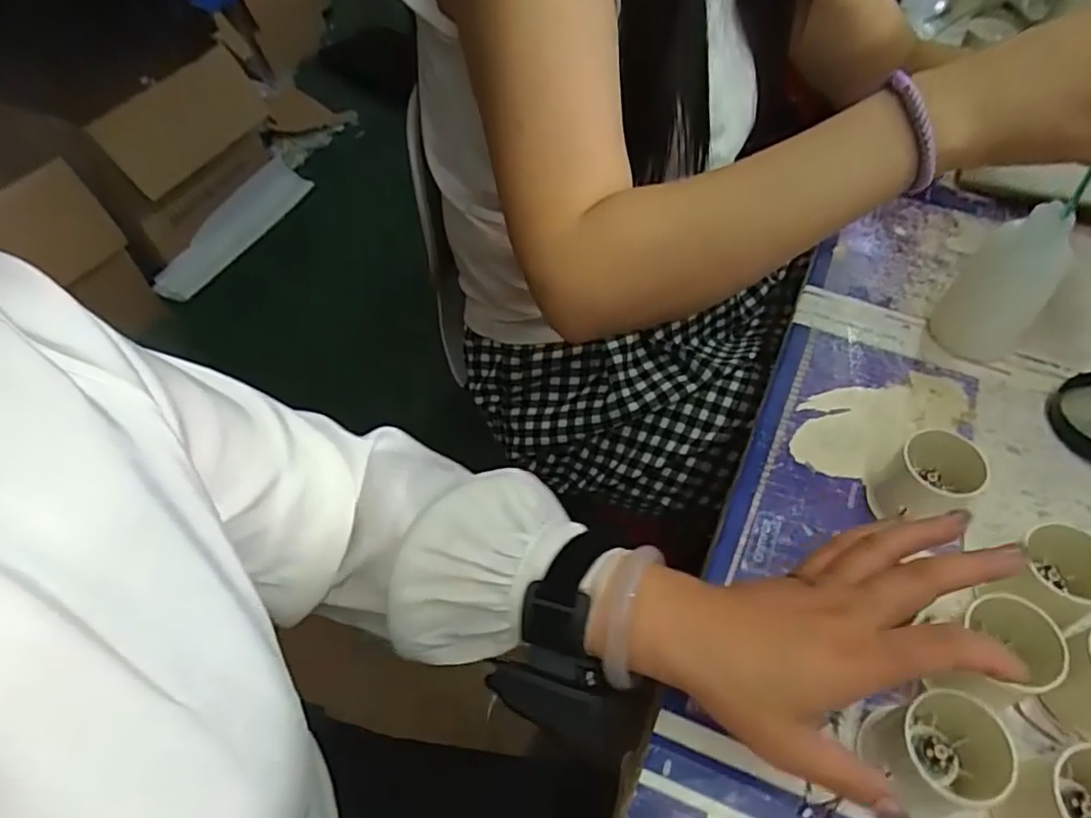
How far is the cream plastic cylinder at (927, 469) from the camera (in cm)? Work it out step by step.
Edge pixels: (866, 480), (988, 480)
Physical size ≈ 7.7 cm
Size in pixels = 988 - 866 = 122 px
Focal length ≈ 630 px
Distance from the camera = focal length × physical size / size in pixels = 630 × 7.7 / 122 = 39.8 cm
